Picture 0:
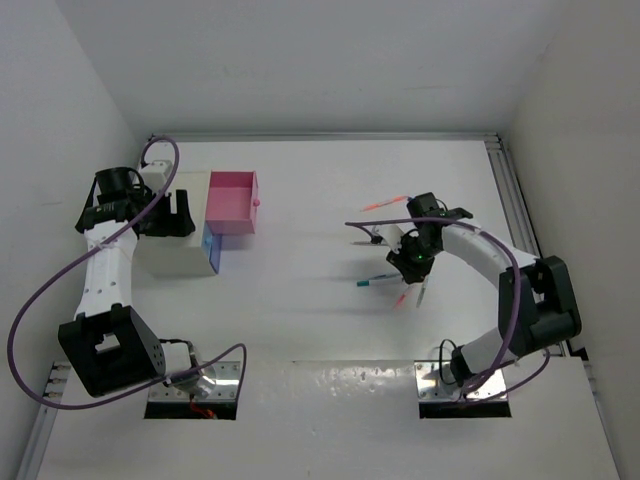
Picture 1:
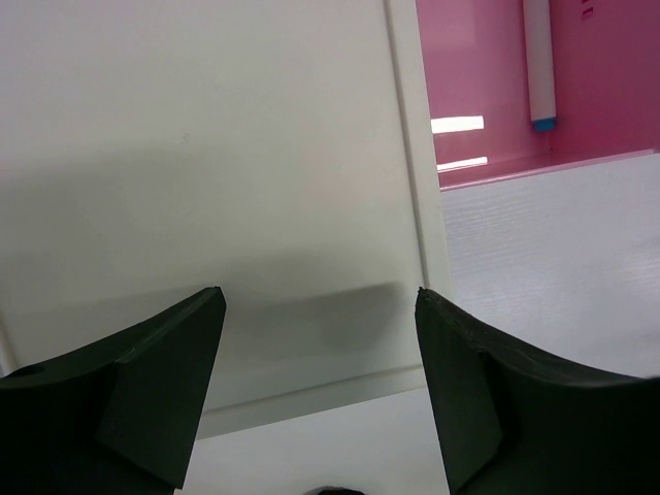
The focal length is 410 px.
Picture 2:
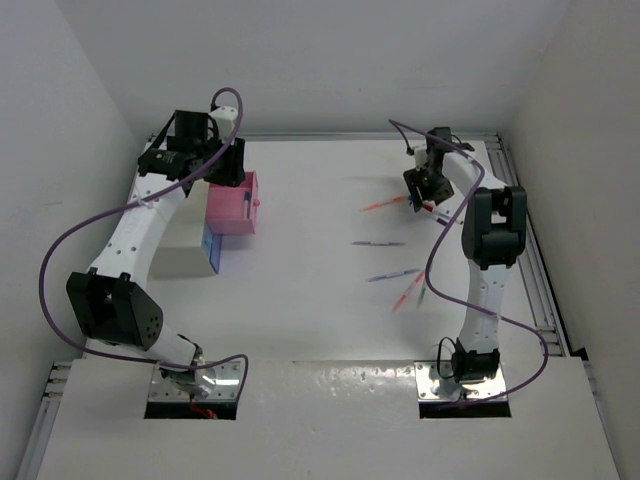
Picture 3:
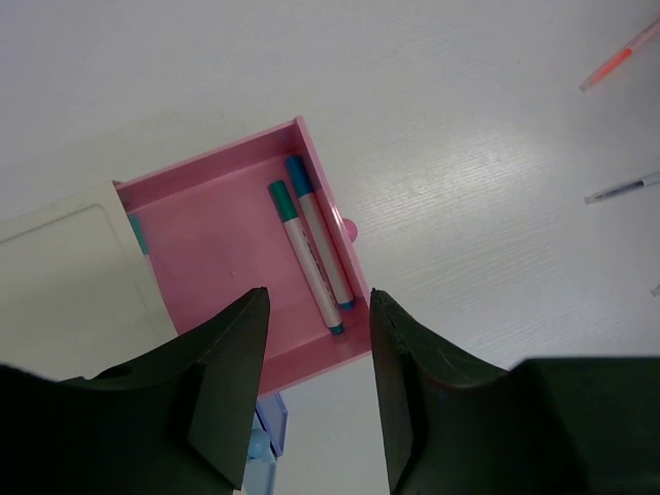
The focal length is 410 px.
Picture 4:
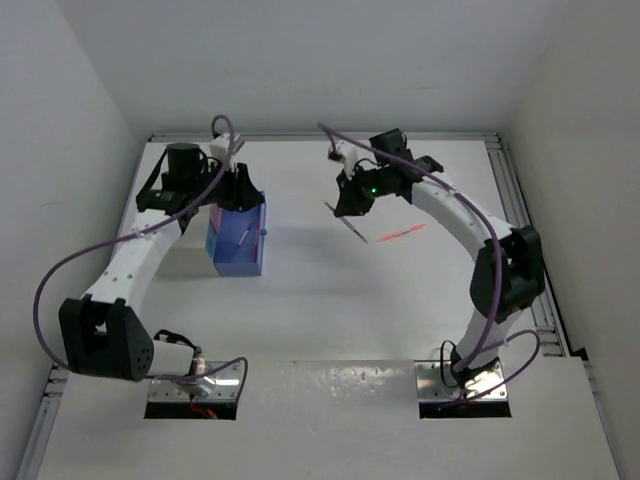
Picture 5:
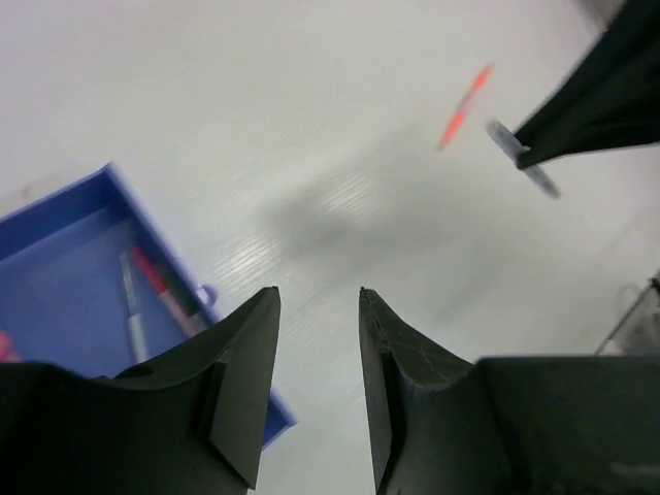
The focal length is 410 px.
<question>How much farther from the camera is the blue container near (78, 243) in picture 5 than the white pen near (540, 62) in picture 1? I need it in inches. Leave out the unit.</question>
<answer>3.7</answer>
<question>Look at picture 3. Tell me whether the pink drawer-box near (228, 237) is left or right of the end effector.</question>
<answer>left</answer>
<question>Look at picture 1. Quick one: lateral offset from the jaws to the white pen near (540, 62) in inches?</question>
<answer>5.0 to the right</answer>
